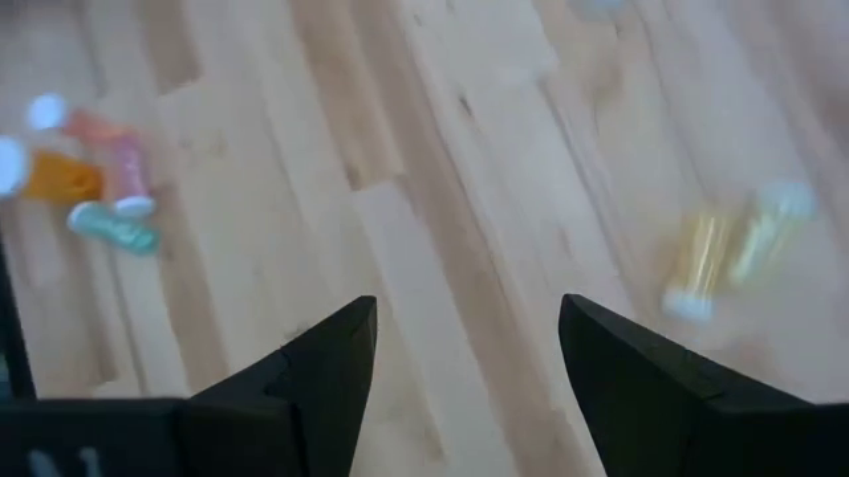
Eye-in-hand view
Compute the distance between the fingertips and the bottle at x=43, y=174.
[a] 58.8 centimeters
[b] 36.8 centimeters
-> b
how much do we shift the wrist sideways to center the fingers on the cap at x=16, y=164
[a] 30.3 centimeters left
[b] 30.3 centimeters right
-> a
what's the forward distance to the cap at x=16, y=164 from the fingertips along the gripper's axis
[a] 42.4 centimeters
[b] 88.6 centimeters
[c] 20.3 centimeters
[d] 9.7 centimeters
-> c
